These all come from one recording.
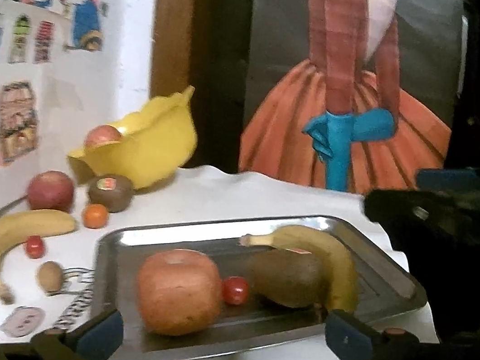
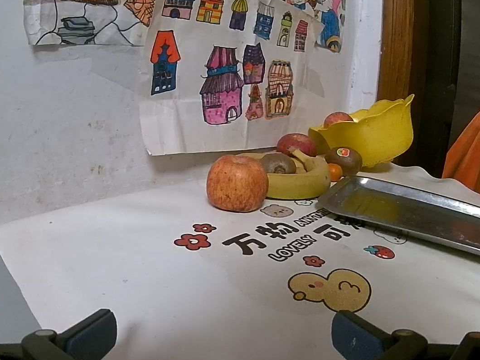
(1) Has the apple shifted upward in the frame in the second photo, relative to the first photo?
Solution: yes
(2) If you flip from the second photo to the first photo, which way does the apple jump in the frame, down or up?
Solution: down
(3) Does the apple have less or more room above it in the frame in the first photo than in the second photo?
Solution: more
